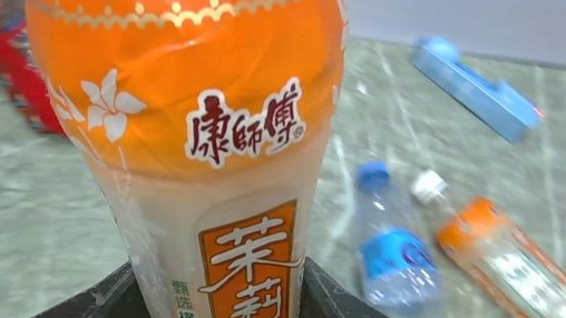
Prompt: Sideways adjustment for the bottle located at (552, 309) (millimetres)?
Response: 268 millimeters to the right.

Prompt: Say the depth of the bottle located at (552, 309). Measure in millimetres.
Response: Maybe 369 millimeters.

